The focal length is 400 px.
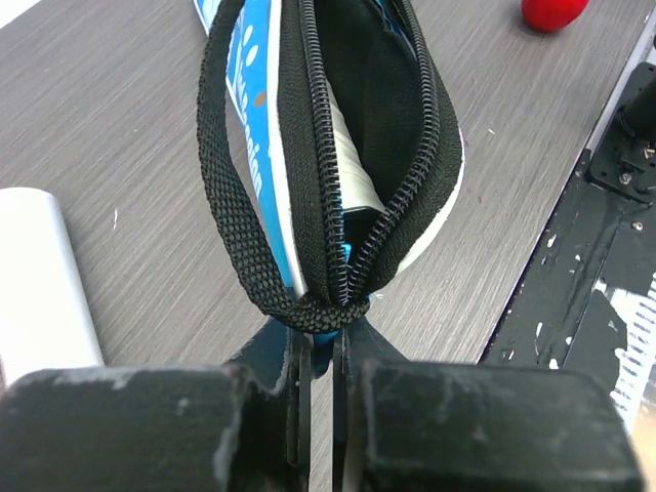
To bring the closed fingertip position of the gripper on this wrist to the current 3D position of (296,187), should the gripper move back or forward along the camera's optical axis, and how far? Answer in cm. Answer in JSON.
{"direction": "back", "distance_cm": 4.8}

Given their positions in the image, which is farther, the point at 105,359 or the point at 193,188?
the point at 193,188

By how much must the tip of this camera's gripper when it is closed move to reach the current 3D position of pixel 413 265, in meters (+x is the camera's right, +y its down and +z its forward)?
(0.086, -0.001, 0.242)

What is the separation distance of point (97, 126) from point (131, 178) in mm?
88

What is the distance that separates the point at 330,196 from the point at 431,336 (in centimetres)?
30.0

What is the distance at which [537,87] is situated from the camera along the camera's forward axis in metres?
0.484

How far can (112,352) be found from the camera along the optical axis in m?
0.356

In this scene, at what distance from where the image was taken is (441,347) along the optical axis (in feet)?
1.183

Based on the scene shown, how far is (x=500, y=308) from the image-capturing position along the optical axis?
1.232 feet

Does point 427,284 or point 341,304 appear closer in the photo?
point 341,304

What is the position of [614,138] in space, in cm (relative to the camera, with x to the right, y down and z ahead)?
(31.8, -12.2, 44.4)

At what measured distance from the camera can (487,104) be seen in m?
0.473

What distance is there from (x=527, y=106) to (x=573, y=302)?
23.9cm

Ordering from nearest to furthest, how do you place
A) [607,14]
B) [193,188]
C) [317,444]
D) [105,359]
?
1. [317,444]
2. [105,359]
3. [193,188]
4. [607,14]

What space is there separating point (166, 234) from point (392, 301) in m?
0.232

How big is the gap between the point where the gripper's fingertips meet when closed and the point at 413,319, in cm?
24.1

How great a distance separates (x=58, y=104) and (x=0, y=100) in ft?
0.224

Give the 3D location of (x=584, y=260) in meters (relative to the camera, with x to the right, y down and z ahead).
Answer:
(0.253, 0.012, 0.394)

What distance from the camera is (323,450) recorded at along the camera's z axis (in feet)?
1.074

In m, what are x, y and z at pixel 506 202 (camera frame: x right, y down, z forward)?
(0.186, -0.048, 0.420)

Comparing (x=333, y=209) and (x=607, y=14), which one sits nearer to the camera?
(x=333, y=209)

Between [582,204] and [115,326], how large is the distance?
0.481m

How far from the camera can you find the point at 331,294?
0.305 feet

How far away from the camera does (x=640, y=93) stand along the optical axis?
0.425 meters

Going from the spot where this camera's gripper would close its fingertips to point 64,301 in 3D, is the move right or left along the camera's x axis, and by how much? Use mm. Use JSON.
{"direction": "left", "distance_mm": 214}

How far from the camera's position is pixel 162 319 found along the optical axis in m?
0.369

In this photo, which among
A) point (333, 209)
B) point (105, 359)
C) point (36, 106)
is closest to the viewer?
point (333, 209)
